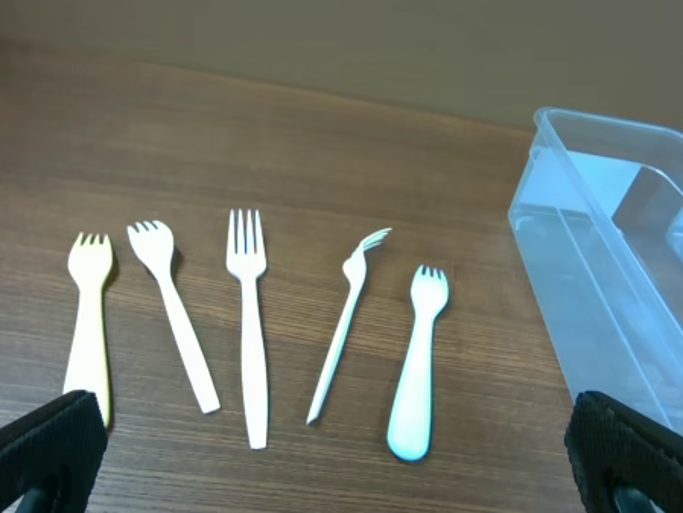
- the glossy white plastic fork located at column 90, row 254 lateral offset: Left: 16.2 centimeters
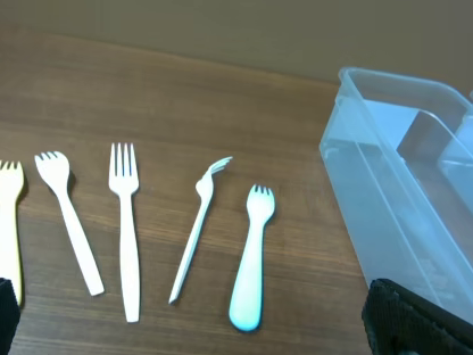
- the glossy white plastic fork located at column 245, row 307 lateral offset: Right: 3.7 centimeters
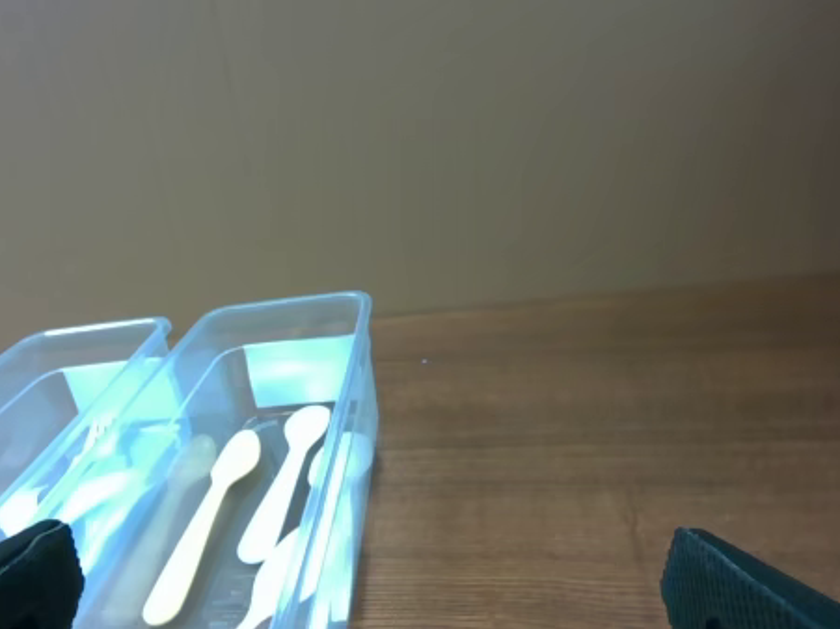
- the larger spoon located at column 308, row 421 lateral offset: Left: 5.0 centimeters
